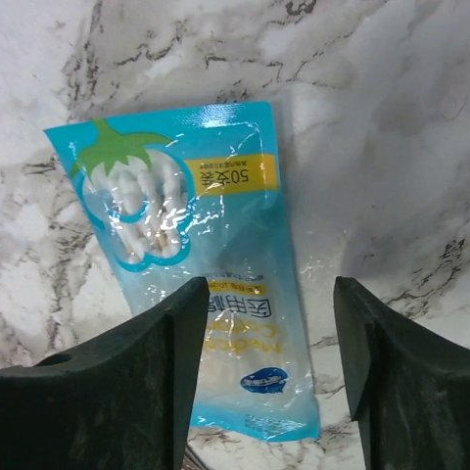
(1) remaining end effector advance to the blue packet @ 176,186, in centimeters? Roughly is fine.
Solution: 3
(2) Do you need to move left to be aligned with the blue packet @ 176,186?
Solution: yes
